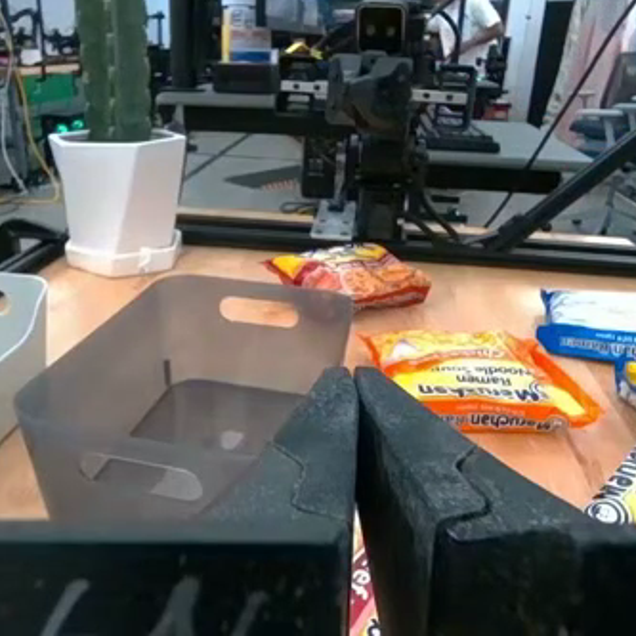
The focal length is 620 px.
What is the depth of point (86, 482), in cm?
30.2
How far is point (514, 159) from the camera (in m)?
1.07
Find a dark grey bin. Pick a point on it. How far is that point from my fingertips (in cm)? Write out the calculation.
Where the fingertips would meet: pixel (356, 406), depth ≈ 11.0 cm
Dark grey bin: pixel (155, 409), depth ≈ 42.8 cm
Forward = object depth − fingertip depth = 42.8 − 11.0 = 31.8 cm
Right of the fingertips ≈ -11.0 cm
Down from the fingertips ≈ 5.8 cm
Distance = √(forward² + right² + down²) = √(31.8² + (-11.0)² + 5.8²) = 34.1 cm
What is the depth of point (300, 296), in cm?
43.9
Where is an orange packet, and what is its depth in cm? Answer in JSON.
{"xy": [487, 379], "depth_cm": 41.9}
